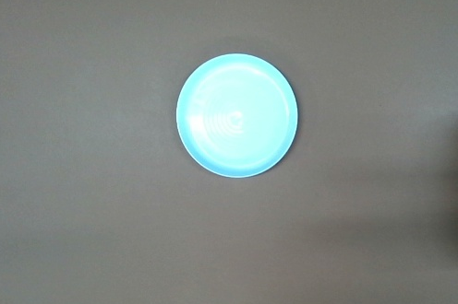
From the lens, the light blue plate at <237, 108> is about 22 inches away.
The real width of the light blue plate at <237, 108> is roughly 7 inches.
